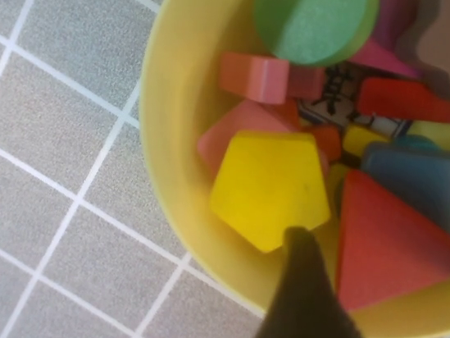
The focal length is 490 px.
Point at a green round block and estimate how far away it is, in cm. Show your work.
Position in the image: (315, 12)
Edge pixels: (253, 17), (376, 17)
Apparent span = 376 - 253 = 123 px
True span ≈ 3.4 cm
Depth = focal length × true span / apparent span = 490 × 3.4 / 123 = 13.5 cm
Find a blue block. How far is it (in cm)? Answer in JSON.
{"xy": [436, 184], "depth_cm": 13.2}
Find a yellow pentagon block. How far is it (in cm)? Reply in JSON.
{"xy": [271, 191], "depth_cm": 13.8}
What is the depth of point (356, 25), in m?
0.132
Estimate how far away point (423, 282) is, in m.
0.126
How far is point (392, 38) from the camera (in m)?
0.142
